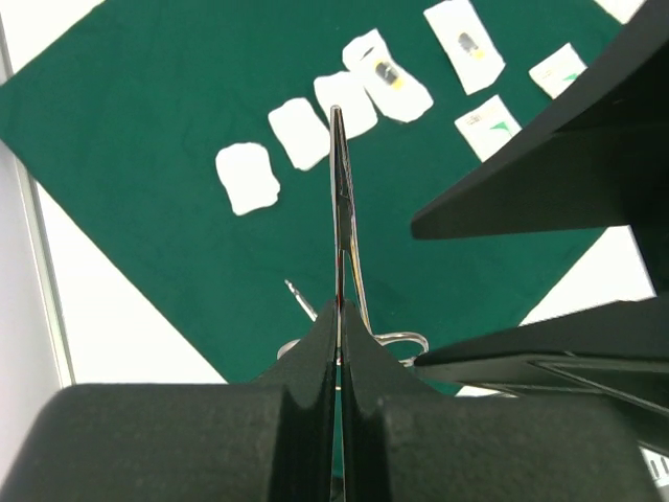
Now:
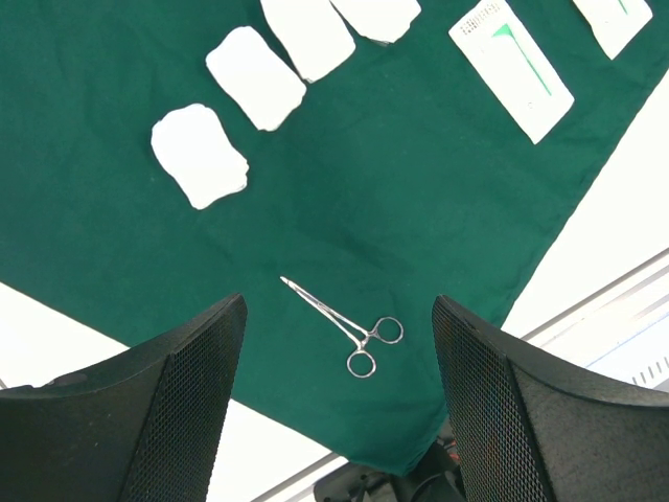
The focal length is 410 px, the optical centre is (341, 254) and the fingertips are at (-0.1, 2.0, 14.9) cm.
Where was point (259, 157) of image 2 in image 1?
[291, 186]
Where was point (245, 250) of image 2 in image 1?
[263, 252]
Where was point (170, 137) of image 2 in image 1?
[231, 159]
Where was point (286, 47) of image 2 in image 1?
[327, 115]
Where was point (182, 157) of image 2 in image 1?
[235, 174]
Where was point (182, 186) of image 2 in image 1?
[229, 196]
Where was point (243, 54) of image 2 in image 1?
[295, 115]
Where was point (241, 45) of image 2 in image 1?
[295, 109]
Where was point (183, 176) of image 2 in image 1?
[232, 187]
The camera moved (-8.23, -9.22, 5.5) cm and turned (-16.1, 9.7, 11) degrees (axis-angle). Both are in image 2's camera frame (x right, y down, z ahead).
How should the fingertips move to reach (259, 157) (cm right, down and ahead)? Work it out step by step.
Same point in image 1: (291, 186)
Lens distortion: small
With the camera's turn undone = (291, 186) rotated by (16.1, -9.7, -11) degrees = (184, 73)
Parallax in y = 73 - 157 = -84 px
Pixels from centre = 73 - 254 = -181 px
Depth = (focal length * move down - pixels from centre * move ahead) / parallax = (410 * (-9.22) - (-181) * 5.5) / (-84) = (-3780.2 - (-995.5)) / (-84) = -2784.7 / (-84) = 33.2 cm
Right of the camera = (x - centre x) * depth / focal length = (259 - 341) * 33.2 / 410 = -6.6 cm
Down from the camera = (y - centre y) * depth / focal length = (157 - 254) * 33.2 / 410 = -7.9 cm
Offset = (right, down, depth) - fingertips = (-6.6, -7.9, 33.2) - (-0.1, 2.0, 14.9) = (-6.5, -9.9, 18.3) cm
Would the fingertips close on that exact spot? no
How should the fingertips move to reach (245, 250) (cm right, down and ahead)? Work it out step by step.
Same point in image 1: (263, 252)
Lens distortion: small
With the camera's turn undone = (263, 252) rotated by (16.1, -9.7, -11) degrees = (173, 155)
Parallax in y = 155 - 250 = -95 px
Pixels from centre = 155 - 254 = -99 px
Depth = (focal length * move down - pixels from centre * move ahead) / parallax = (410 * (-9.22) - (-99) * 5.5) / (-95) = (-3780.2 - (-544.5)) / (-95) = -3235.7 / (-95) = 34.1 cm
Right of the camera = (x - centre x) * depth / focal length = (245 - 341) * 34.1 / 410 = -8.0 cm
Down from the camera = (y - centre y) * depth / focal length = (250 - 254) * 34.1 / 410 = -0.3 cm
Offset = (right, down, depth) - fingertips = (-8.0, -0.3, 34.1) - (-0.1, 2.0, 14.9) = (-7.9, -2.3, 19.2) cm
Would the fingertips close on that exact spot? no
